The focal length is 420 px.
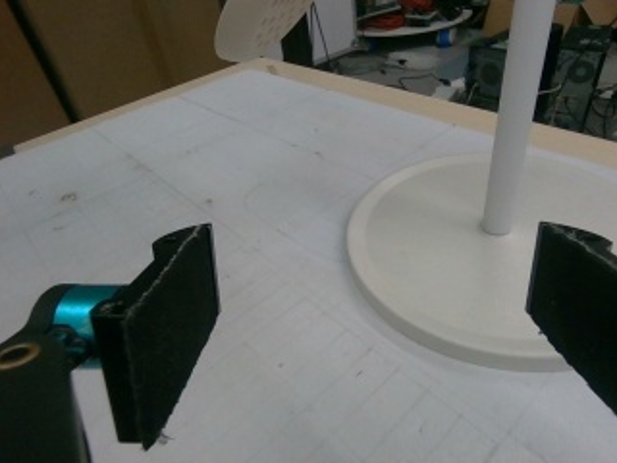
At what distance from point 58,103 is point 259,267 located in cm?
159.4

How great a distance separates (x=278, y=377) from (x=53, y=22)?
5.504 feet

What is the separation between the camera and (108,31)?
61.95 inches

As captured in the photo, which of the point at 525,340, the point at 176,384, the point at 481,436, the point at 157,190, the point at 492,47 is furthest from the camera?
the point at 492,47

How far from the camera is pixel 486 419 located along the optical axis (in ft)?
0.64

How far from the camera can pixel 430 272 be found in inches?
10.14

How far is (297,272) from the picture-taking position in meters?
0.29

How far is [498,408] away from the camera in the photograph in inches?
7.77

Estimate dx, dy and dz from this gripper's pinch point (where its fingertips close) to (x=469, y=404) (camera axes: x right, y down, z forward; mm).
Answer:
(65, 78, 89)

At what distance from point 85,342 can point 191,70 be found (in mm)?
1972

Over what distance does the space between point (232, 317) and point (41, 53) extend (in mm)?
1617

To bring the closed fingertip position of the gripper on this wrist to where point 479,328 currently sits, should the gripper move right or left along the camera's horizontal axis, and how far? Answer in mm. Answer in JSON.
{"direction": "right", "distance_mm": 77}

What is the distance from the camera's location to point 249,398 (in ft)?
0.73

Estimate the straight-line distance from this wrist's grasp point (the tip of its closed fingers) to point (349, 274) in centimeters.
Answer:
17.4

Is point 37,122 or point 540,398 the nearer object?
point 540,398

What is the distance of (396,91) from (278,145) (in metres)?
0.19

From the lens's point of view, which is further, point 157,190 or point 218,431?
point 157,190

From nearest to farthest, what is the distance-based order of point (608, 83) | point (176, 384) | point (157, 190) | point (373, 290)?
1. point (176, 384)
2. point (373, 290)
3. point (157, 190)
4. point (608, 83)

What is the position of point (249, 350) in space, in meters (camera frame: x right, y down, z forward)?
(-0.034, 0.070, 0.248)

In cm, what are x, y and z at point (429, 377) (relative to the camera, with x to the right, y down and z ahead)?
(6.3, 7.6, 21.6)

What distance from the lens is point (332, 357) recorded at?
23.5 centimetres

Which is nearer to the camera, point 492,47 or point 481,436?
point 481,436

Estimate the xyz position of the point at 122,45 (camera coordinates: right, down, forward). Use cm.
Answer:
(-70.7, -70.9, 162.3)

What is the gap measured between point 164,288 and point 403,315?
0.585 feet

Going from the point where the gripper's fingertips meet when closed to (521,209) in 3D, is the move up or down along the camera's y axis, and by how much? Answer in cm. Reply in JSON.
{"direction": "up", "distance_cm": 2.2}

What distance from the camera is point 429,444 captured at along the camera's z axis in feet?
0.62

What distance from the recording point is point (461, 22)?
275.2cm
